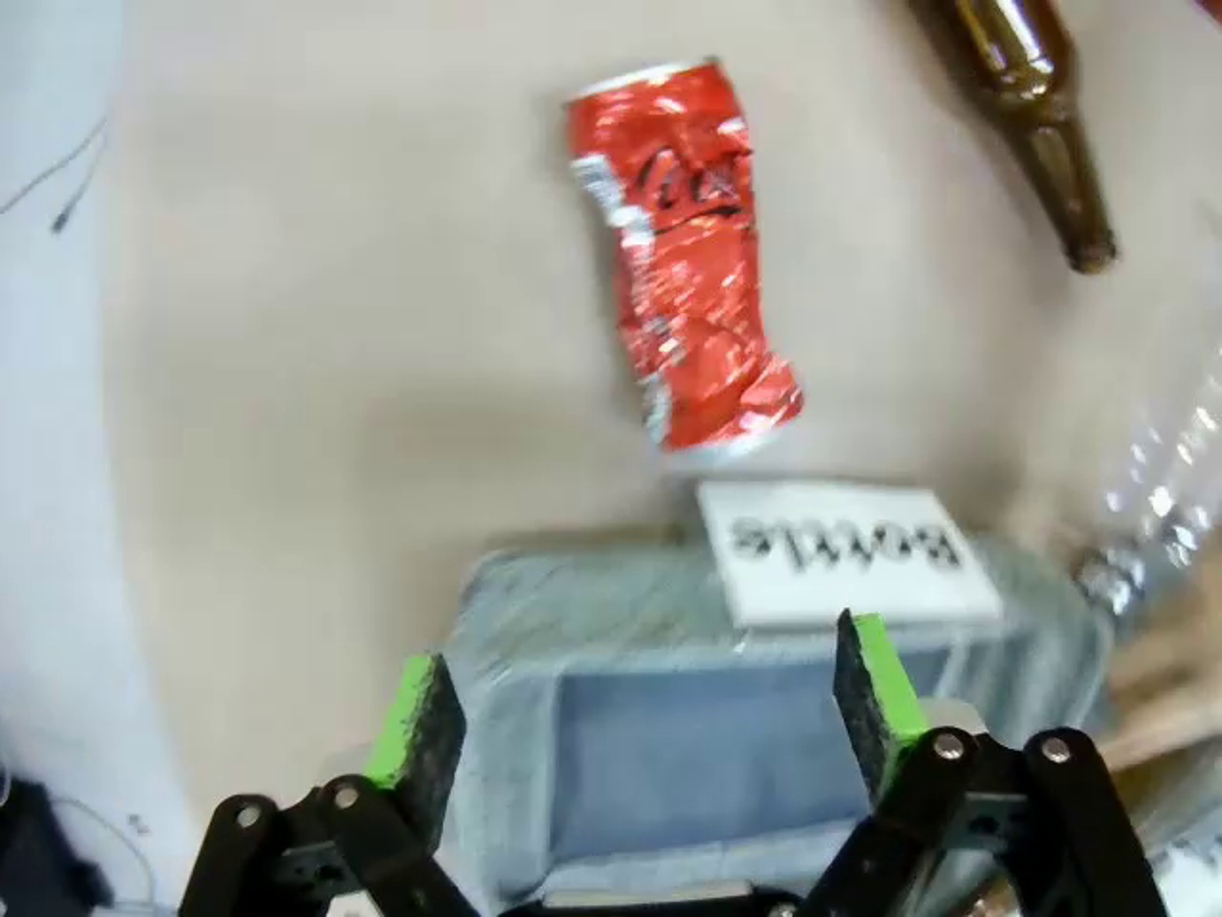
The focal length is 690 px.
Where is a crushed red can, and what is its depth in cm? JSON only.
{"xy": [659, 144], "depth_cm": 18.2}
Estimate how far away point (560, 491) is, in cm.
26.1
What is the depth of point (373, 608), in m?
0.263
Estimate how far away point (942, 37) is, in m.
0.221
